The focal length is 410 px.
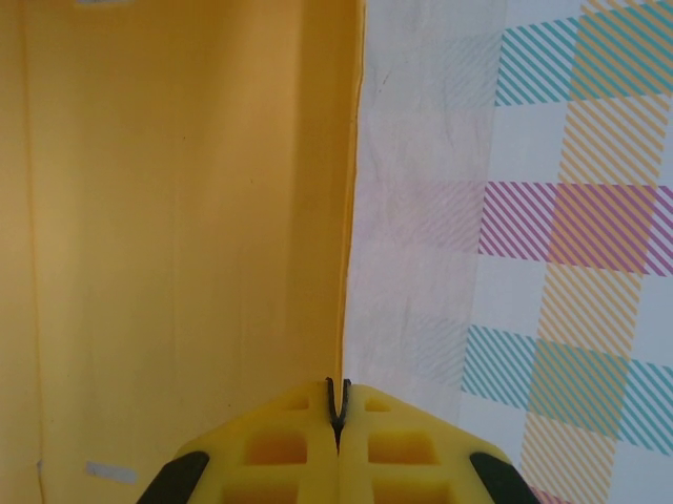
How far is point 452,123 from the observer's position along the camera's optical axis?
0.389 metres

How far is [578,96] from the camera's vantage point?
43.4 centimetres

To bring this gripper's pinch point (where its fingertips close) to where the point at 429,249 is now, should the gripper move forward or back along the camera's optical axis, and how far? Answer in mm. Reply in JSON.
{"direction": "forward", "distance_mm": 290}

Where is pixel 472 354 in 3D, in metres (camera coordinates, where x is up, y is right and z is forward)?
(-0.125, 0.175, 0.511)

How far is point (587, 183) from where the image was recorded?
0.433m

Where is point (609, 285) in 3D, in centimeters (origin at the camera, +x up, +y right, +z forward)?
(-3.3, 28.9, 42.5)

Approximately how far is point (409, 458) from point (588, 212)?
0.452 meters

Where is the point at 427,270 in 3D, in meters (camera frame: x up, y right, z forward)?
(-0.016, 0.089, 0.384)

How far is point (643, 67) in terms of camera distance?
15.82 inches

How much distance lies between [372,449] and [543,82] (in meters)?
0.499

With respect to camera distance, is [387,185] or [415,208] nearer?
[387,185]

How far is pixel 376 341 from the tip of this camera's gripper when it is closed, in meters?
0.235

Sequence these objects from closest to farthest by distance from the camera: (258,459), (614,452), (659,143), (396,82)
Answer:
(258,459)
(396,82)
(659,143)
(614,452)

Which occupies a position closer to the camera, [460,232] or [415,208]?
[415,208]

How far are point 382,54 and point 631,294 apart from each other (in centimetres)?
35.1

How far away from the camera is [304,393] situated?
8.3cm

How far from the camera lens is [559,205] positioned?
0.449 meters

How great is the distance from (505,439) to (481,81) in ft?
1.360

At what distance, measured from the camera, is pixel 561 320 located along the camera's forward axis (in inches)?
17.86

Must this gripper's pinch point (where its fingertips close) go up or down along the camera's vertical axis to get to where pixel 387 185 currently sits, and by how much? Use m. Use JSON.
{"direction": "up", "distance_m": 0.086}

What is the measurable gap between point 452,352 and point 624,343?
0.562 ft

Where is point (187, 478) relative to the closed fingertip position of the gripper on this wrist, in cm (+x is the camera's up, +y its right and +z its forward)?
(0.4, -2.1, -3.6)

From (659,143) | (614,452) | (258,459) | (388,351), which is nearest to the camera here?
(258,459)

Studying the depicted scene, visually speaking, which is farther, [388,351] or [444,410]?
[444,410]

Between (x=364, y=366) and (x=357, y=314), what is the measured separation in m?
0.047

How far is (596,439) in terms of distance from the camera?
43.9 cm

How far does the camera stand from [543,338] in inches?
18.28
